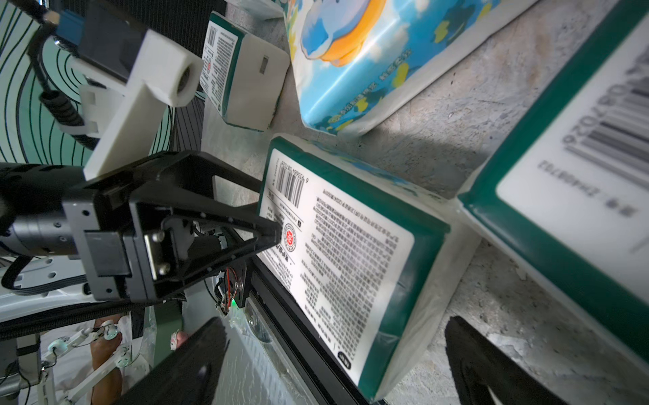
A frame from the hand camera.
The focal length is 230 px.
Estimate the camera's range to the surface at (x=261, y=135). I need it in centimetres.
Estimated at 30.3 cm.
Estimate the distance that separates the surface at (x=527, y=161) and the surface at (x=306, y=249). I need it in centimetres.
Somewhere around 10.5 cm.
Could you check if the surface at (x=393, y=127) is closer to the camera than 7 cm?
no
